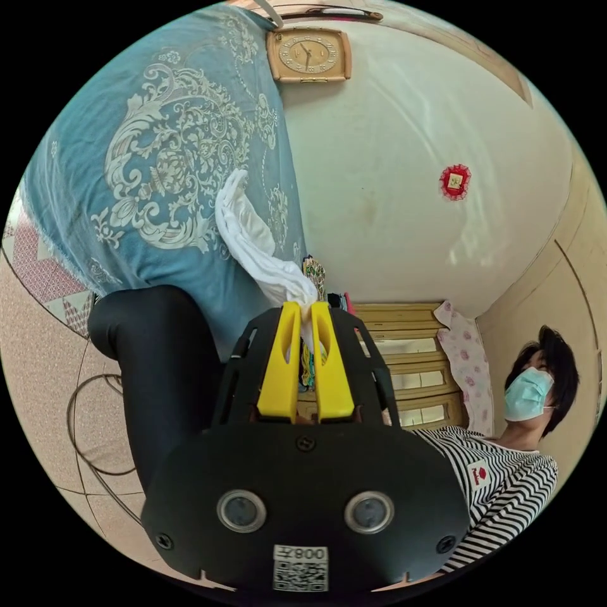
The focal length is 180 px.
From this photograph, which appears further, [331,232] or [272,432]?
[331,232]

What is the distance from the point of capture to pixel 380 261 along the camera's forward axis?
177.5 cm

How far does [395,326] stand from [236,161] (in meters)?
2.376

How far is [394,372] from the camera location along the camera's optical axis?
1.934 m

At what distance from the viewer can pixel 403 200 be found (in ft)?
3.782

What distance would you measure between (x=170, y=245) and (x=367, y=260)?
6.037 ft

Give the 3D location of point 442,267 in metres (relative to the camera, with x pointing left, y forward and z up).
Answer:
(-1.618, 1.693, 0.494)

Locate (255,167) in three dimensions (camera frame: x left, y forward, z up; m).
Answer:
(0.172, 0.495, 0.494)

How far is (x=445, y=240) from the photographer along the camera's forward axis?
138.5 centimetres

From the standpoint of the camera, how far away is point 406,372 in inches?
75.41

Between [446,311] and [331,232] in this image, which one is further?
[446,311]

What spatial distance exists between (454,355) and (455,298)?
926mm

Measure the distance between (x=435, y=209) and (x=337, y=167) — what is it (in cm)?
91.4

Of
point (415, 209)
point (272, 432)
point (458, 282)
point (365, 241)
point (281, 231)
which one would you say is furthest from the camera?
point (458, 282)

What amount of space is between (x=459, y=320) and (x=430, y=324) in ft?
1.751

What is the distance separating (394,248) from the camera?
1.597 m

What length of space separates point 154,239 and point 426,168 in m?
1.612

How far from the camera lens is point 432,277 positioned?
6.119 feet

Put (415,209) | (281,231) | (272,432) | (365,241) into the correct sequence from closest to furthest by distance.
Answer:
(272,432) → (281,231) → (415,209) → (365,241)

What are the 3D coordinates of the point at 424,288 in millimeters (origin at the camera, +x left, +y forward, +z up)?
(-1604, 2063, 275)

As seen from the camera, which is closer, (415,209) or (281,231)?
(281,231)

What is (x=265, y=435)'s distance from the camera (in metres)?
0.049

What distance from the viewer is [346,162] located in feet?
3.189
